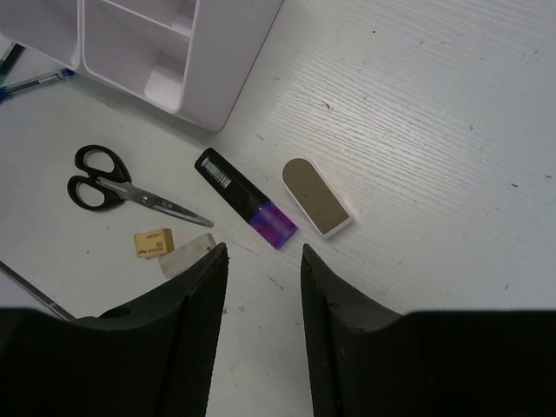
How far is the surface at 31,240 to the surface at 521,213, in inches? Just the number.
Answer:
18.0
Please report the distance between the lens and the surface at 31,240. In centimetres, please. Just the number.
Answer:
36.2
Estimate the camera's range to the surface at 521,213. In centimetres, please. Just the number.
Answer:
24.3
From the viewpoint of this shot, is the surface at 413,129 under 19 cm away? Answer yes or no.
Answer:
no
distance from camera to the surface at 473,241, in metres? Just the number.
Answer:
0.251
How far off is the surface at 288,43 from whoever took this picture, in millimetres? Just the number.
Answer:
287
